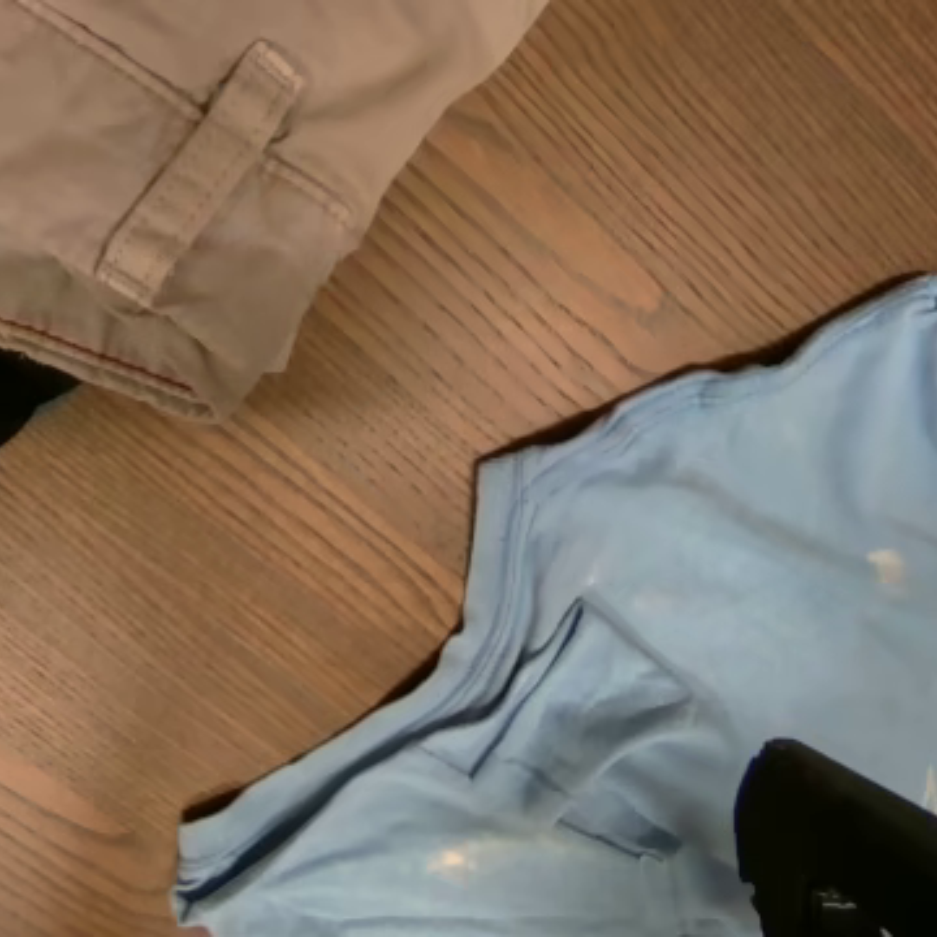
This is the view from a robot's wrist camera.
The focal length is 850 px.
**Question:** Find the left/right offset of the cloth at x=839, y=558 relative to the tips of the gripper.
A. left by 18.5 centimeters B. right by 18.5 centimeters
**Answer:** B

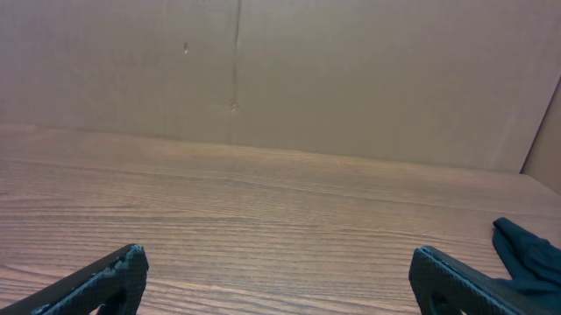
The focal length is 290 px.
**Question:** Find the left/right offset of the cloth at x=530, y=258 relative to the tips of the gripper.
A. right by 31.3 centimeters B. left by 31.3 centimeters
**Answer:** A

